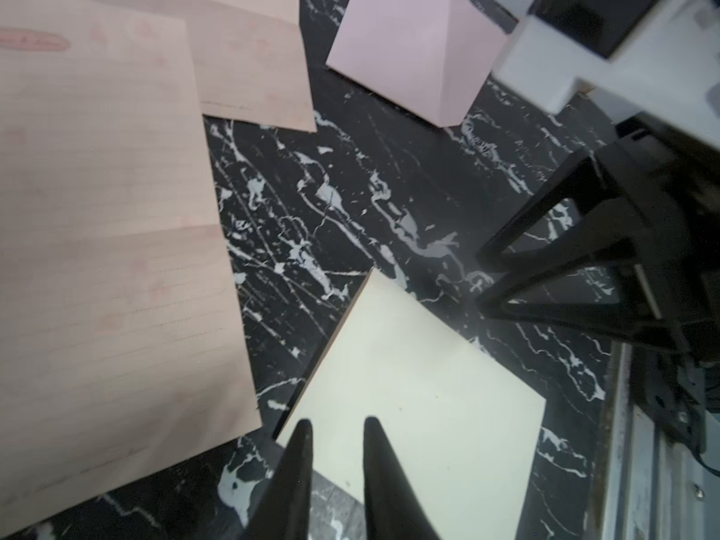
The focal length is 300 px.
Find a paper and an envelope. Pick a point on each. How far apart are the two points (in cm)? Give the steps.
Paper: at (399, 370), depth ≈ 17.9 cm
Envelope: at (417, 49), depth ≈ 29.5 cm
Offset across the image ≈ 25.8 cm
Depth offset = 29.5 − 17.9 = 11.6 cm
Total distance = √(offset across the image² + depth offset²) = √(25.8² + 11.6²) = 28.3 cm
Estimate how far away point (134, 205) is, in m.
0.15
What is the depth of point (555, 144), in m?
0.34
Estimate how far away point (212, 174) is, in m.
0.18
